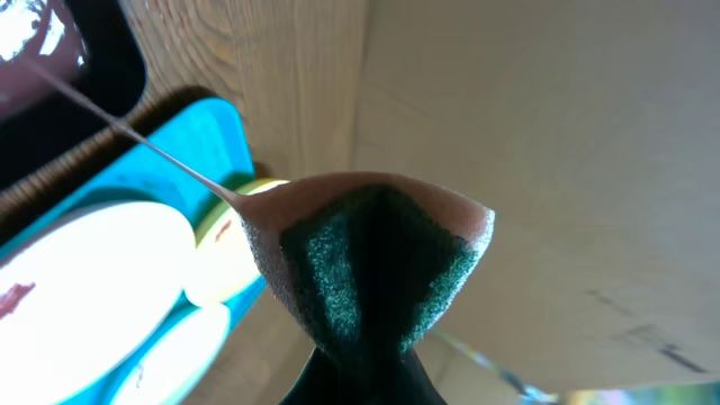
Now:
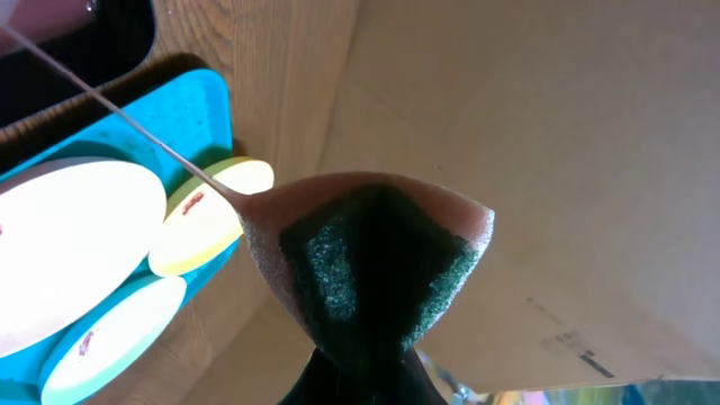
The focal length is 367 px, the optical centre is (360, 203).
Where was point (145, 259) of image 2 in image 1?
[182, 291]
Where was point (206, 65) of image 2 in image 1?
[213, 94]
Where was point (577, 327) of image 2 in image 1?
[652, 319]
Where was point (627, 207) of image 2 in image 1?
[696, 181]
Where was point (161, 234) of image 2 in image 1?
[194, 264]
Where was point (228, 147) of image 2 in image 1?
[250, 172]
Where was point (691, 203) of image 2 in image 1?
out of view
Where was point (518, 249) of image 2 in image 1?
[571, 239]
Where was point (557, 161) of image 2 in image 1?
[604, 139]
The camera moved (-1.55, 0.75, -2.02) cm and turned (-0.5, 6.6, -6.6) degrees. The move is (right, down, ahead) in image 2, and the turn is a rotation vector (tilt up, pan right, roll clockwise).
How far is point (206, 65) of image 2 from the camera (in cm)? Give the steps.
Same point in image 1: (213, 94)
Lens distortion: small
Without the rotation = (213, 94) rotated by (0.5, -6.6, 6.6) degrees = (176, 65)
Shift in x = 176 − 206 = -30 px
Pixels from centre = 176 − 360 = -184 px
Depth = (focal length × move right − pixels from centre × move ahead) / shift = (367 × (-1.55) − (-184) × (-2.02)) / (-30) = (-568.85 − 371.68) / (-30) = -940.53 / (-30) = 31.4 cm
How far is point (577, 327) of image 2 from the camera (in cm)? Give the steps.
Same point in image 1: (652, 319)
Lens distortion: small
Without the rotation = (652, 319) rotated by (0.5, -6.6, 6.6) degrees = (574, 335)
Shift in y = 335 − 327 = 8 px, too small to triangulate
Depth by eye ≈ 68.3 cm
